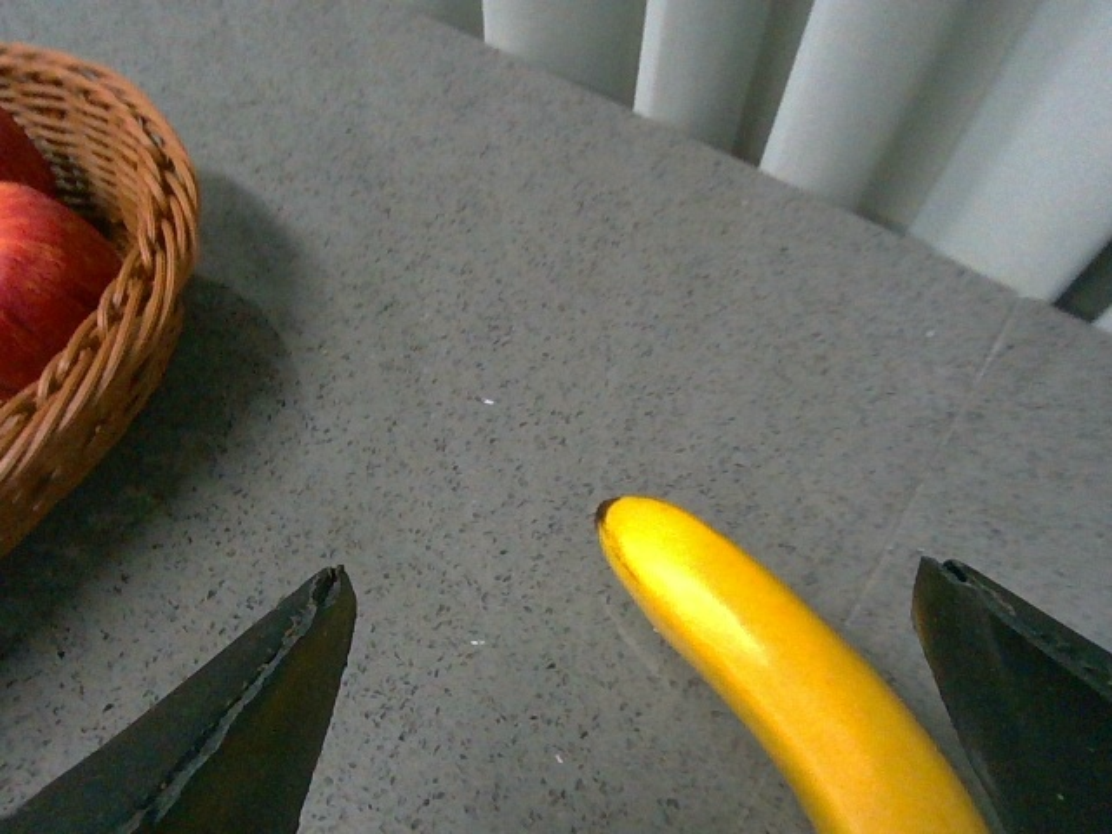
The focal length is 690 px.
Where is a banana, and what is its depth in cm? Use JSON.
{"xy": [862, 768], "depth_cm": 16.9}
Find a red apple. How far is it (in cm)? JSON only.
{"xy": [59, 261], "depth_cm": 22.5}
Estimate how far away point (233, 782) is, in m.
0.070
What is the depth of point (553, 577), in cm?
23.8
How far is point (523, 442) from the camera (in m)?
0.268
